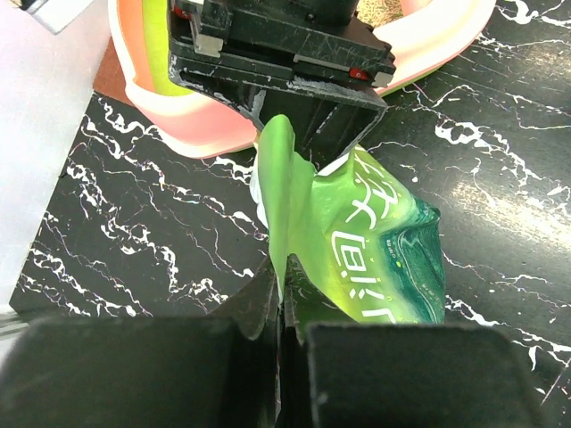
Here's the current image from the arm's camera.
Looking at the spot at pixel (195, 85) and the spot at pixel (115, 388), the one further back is the spot at pixel (195, 85).
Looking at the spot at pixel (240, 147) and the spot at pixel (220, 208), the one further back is the spot at pixel (220, 208).
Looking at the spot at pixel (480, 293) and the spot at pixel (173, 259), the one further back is the spot at pixel (173, 259).
